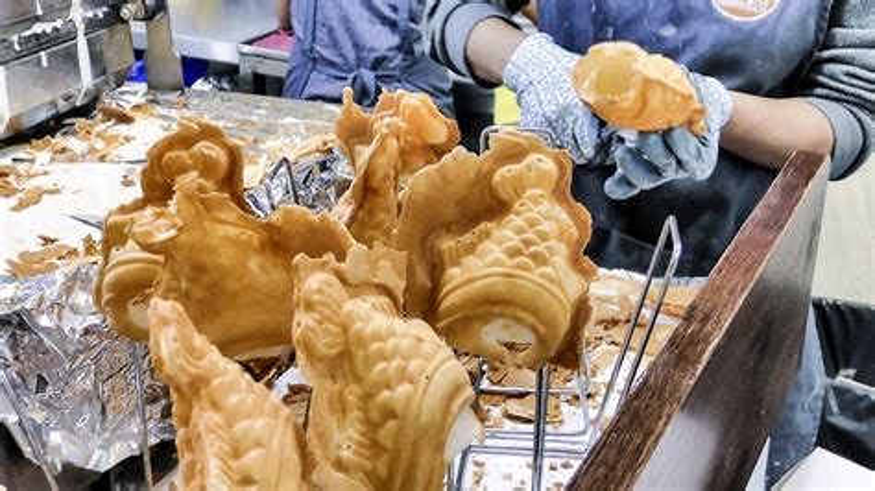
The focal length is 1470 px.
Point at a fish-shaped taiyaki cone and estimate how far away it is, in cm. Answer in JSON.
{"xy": [226, 266], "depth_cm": 80.8}
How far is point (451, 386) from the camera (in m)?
0.732
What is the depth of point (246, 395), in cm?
72.7
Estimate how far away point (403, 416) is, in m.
0.728
